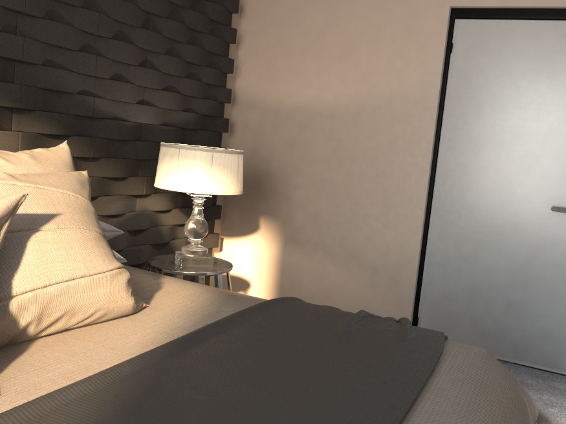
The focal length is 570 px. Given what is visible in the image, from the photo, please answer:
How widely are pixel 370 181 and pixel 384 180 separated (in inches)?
3.8

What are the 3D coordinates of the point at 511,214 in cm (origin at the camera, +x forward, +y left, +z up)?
(329, -137, -1)

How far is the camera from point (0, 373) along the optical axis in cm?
128

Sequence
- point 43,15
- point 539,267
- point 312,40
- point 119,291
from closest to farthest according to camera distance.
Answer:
1. point 119,291
2. point 43,15
3. point 539,267
4. point 312,40

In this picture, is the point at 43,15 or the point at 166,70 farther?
the point at 166,70

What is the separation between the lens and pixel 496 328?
3.37m

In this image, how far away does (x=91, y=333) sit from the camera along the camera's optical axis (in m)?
1.56

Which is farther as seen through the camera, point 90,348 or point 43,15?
point 43,15

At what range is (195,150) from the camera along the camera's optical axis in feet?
9.38

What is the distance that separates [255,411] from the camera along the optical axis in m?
1.16

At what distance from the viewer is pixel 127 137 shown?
10.2ft

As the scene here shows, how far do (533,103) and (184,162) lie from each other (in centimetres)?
200

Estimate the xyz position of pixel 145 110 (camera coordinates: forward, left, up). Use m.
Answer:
(3.20, 0.75, 0.56)

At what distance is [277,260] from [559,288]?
1.84m

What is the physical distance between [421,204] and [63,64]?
211 cm

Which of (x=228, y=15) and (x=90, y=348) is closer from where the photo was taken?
(x=90, y=348)

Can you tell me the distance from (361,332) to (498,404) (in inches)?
17.2

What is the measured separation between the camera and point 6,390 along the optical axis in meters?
1.21

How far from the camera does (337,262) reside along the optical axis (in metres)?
3.79

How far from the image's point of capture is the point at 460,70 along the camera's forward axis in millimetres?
3380

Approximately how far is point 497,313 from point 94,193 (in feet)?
7.83

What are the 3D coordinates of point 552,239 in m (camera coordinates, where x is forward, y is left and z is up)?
(3.19, -1.57, -0.16)

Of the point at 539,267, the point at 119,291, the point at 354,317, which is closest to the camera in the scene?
the point at 119,291
